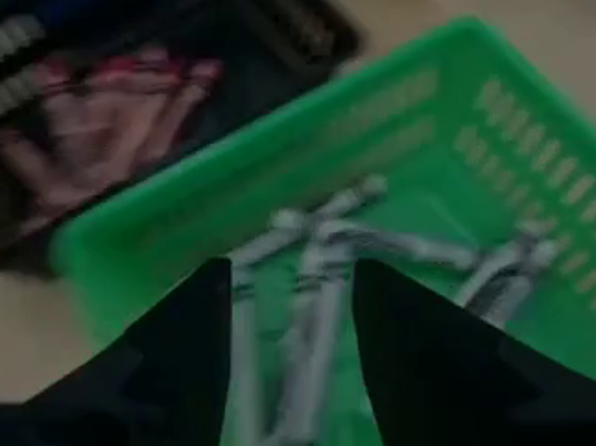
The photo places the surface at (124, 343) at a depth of 0.071 metres.
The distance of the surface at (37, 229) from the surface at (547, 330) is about 0.168 metres.
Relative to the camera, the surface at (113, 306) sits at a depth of 0.173 metres.
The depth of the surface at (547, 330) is 0.206 metres.
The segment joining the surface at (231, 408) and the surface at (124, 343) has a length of 0.127 metres.
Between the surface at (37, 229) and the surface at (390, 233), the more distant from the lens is the surface at (390, 233).
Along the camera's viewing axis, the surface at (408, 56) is 0.192 metres out.
